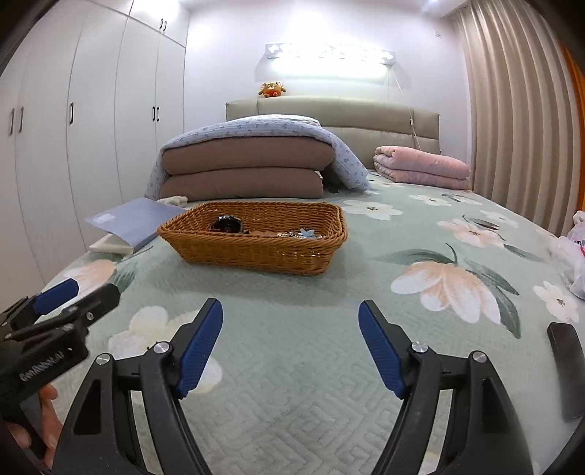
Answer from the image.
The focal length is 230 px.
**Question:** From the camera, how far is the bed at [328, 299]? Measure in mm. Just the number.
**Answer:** 262

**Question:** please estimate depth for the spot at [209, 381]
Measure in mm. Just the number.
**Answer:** 157

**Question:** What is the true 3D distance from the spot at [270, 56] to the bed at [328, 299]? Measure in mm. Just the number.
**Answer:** 2182

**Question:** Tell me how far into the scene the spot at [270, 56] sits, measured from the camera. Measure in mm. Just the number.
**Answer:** 1515

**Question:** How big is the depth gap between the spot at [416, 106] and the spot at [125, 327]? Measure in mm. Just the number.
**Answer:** 1389

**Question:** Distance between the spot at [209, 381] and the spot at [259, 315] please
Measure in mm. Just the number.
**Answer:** 96

